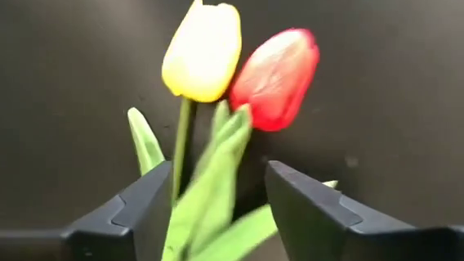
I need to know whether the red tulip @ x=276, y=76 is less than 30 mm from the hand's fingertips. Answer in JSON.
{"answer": false}

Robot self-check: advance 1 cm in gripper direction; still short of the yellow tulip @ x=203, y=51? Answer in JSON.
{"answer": true}

